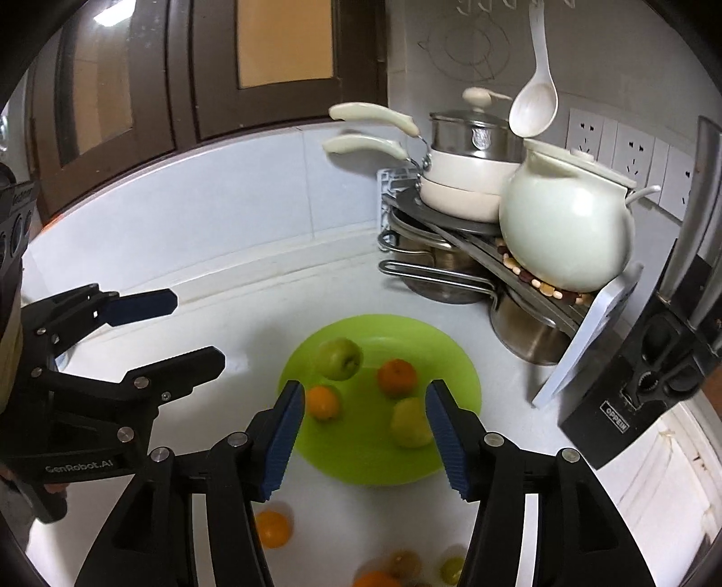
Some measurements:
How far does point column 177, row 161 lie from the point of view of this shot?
about 0.308 meters
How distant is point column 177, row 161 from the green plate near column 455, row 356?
about 0.485 meters
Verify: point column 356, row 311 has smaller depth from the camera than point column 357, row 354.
nope
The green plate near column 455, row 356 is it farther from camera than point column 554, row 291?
yep
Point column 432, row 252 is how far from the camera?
about 0.370 meters
